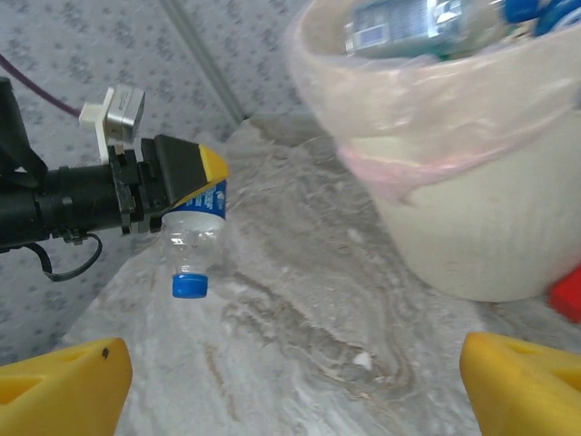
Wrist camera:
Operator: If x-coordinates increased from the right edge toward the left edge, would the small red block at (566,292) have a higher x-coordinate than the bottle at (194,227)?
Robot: no
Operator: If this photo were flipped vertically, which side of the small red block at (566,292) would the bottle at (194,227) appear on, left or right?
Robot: left
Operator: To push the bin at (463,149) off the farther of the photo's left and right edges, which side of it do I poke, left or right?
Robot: right
